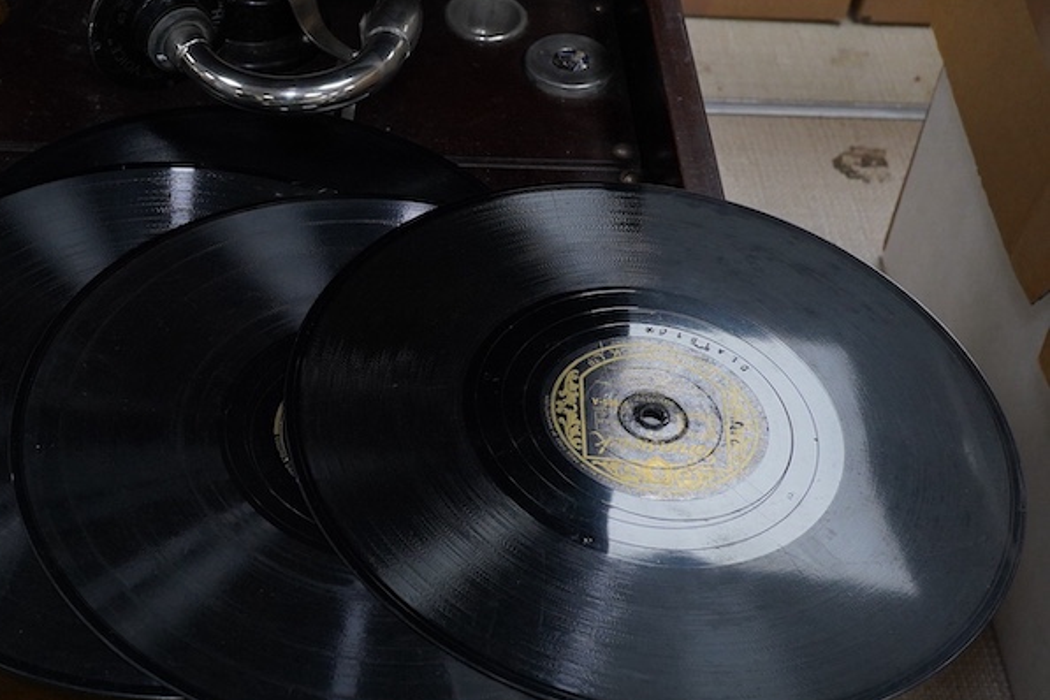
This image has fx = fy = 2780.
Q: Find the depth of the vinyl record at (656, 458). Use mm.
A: Approximately 920 millimetres.
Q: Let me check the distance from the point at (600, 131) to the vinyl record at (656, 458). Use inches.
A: Approximately 11.9 inches.
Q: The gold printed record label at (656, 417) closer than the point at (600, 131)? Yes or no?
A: Yes.
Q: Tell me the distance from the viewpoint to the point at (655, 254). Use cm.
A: Approximately 97.8 centimetres.
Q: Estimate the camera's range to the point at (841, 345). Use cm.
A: Approximately 95.7 centimetres.
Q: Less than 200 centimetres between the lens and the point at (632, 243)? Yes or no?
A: Yes.
